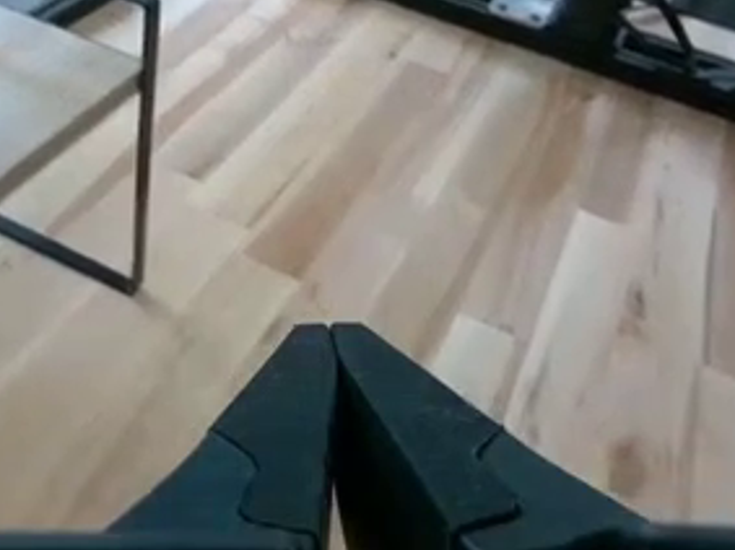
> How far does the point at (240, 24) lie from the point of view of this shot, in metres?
I'd say 0.690 m.
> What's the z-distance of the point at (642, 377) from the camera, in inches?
19.6 in, roughly.
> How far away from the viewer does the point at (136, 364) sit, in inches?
Approximately 16.6 in.
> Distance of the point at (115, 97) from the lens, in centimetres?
Its depth is about 34.2 cm.
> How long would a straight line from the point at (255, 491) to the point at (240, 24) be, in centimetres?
Best guess: 67.4 cm.
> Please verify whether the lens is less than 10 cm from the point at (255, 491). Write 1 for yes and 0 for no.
1
